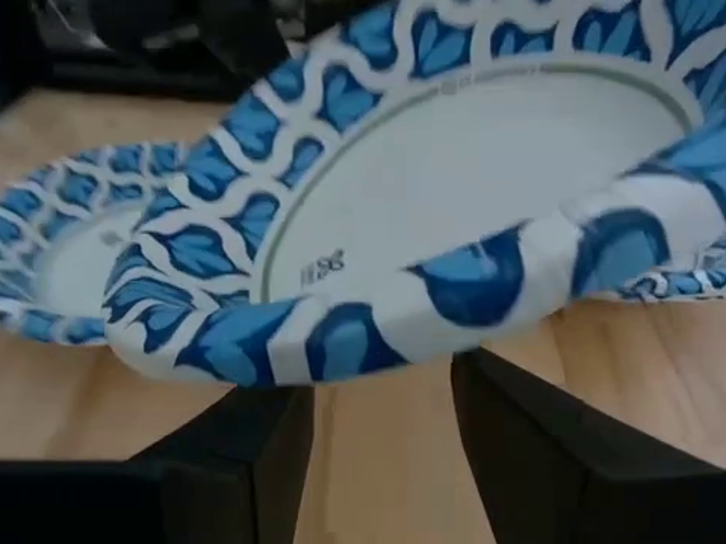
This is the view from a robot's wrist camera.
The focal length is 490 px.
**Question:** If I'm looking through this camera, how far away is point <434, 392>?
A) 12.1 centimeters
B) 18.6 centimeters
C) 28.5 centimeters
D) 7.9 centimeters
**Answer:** C

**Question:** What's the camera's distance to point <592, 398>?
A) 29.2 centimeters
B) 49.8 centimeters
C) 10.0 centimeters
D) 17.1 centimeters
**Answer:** A

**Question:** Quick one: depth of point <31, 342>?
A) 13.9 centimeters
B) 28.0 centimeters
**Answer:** B

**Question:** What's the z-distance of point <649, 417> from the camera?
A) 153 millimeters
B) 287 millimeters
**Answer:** B

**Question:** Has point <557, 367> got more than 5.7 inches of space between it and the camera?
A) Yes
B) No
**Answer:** A

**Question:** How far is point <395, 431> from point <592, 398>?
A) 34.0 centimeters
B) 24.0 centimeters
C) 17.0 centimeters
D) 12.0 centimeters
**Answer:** D

